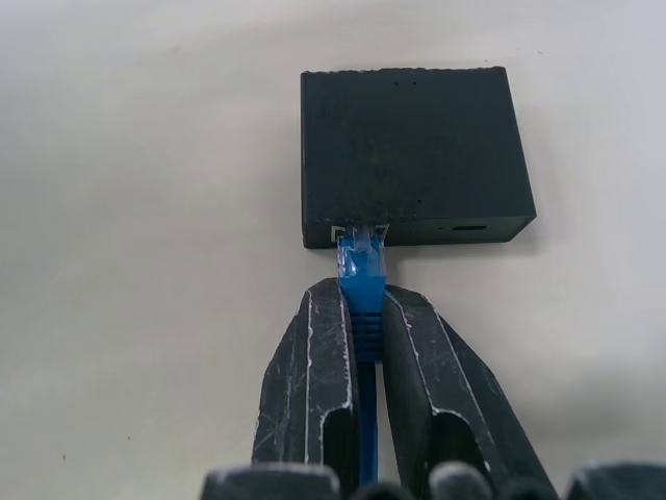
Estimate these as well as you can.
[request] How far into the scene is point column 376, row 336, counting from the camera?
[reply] 3 in
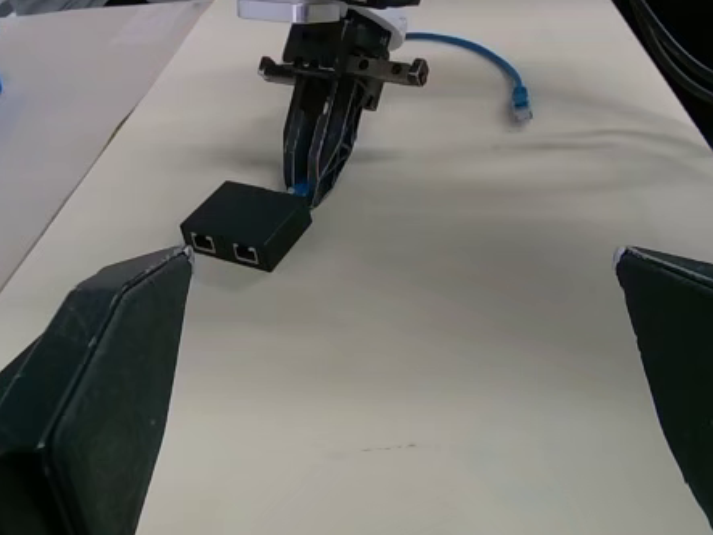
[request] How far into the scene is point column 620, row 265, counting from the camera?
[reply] 4 in
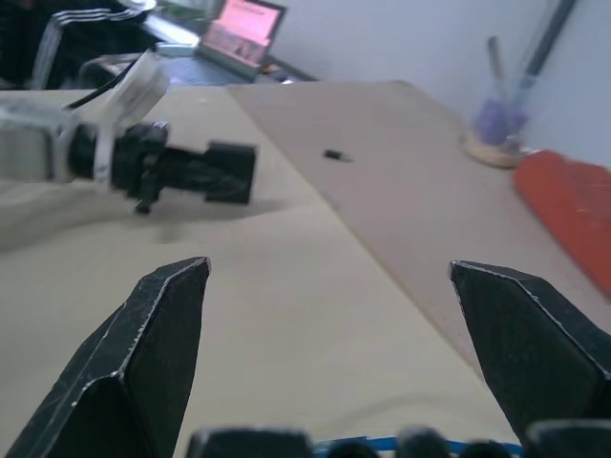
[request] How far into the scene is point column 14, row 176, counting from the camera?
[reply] 11 in
